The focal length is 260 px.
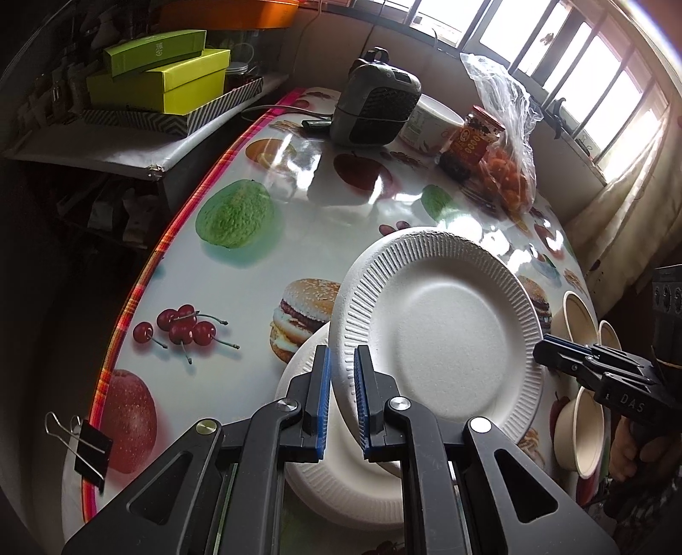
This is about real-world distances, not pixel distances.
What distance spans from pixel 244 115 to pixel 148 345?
0.441 metres

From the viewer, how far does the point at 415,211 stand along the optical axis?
310 millimetres

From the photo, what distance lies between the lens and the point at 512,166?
1.236 feet

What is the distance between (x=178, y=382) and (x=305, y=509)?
125 mm

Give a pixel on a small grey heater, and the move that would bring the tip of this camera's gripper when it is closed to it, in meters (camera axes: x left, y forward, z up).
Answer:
(375,107), offset (-0.047, 0.146, 0.263)

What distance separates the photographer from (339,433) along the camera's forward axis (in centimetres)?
15.4

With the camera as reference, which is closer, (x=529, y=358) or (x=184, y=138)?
(x=529, y=358)

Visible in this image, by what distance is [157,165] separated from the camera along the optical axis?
0.241m

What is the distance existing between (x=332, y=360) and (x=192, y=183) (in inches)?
15.78

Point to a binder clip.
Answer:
(85,444)

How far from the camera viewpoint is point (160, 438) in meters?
0.126

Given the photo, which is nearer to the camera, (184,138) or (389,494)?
(389,494)

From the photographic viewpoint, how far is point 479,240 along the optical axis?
32.7 centimetres

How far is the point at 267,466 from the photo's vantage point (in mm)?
52

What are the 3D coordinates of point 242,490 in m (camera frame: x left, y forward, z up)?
(0.022, 0.043, -0.046)

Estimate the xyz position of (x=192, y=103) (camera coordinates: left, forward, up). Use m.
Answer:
(0.228, 0.286, 0.284)

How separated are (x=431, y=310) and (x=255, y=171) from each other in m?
0.234

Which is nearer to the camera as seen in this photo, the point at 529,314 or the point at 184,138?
the point at 529,314

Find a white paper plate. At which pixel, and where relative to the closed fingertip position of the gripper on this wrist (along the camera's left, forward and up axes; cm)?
[448,329], offset (-7.3, 3.3, 0.6)

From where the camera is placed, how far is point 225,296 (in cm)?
19.1
